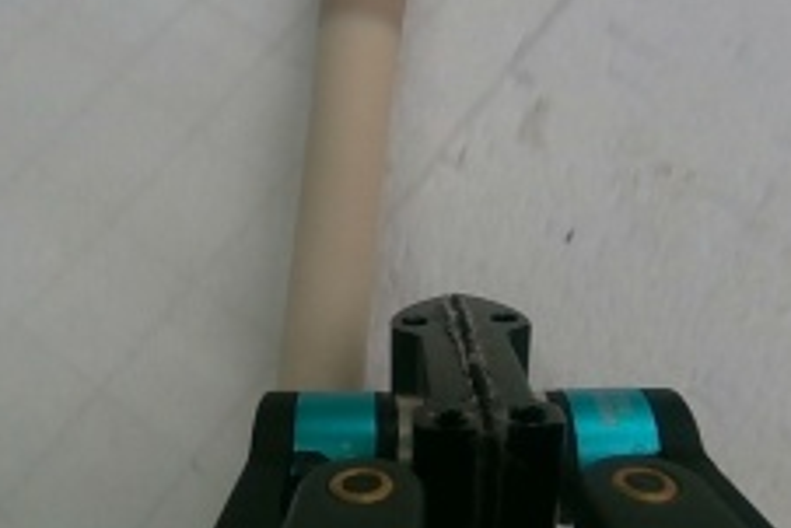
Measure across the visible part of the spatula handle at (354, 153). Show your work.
Actual span ≈ 1.5 cm
Edge pixels: (306, 148), (386, 157)
Span in pixels = √((386 − 306)² + (157 − 148)²) = 81 px
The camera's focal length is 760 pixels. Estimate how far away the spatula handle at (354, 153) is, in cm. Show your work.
Distance = focal length × actual span / span in pixels = 760 × 1.5 / 81 = 14.1 cm
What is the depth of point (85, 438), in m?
0.12
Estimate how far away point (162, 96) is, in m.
0.14
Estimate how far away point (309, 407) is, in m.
0.08
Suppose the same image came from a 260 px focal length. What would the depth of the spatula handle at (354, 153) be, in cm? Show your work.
Distance = focal length × actual span / span in pixels = 260 × 1.5 / 81 = 4.8 cm
